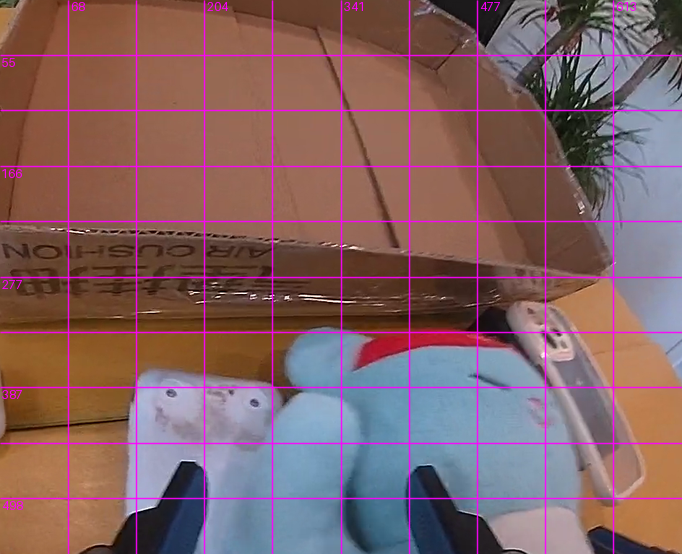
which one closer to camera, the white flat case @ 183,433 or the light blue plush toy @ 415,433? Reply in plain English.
Going with the light blue plush toy.
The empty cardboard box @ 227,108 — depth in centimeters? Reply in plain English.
It's 27.2 cm away.
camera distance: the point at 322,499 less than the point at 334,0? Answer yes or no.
Yes.
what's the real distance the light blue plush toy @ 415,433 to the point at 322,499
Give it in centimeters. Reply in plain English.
That's roughly 3.6 cm.
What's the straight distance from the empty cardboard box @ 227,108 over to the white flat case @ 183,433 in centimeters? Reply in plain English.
Straight line: 20.7 cm.
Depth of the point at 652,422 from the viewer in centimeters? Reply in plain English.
Close to 38.1 cm.
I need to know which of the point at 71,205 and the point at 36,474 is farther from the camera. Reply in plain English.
The point at 71,205 is the farther one.
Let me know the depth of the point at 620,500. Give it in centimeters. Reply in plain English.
Its depth is about 19.3 cm.
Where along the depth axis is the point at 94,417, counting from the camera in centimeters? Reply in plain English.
Looks like 16.2 cm.
